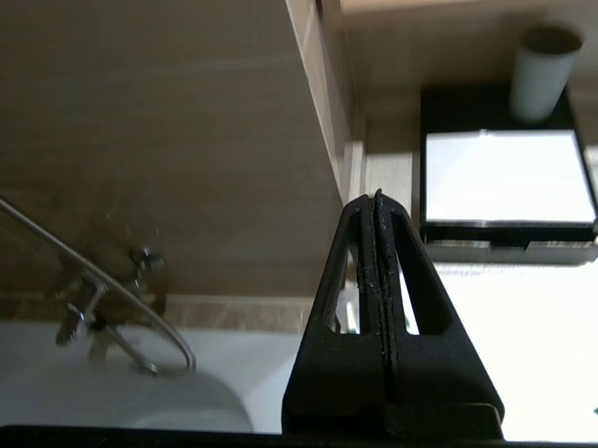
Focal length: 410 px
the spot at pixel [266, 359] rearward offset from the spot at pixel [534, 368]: 0.33 m
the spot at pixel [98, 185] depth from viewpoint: 0.58 m
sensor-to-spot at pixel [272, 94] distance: 0.40 m
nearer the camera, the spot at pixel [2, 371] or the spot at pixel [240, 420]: the spot at pixel [240, 420]
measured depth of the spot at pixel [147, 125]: 0.46 m
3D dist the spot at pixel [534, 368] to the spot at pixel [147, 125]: 0.51 m
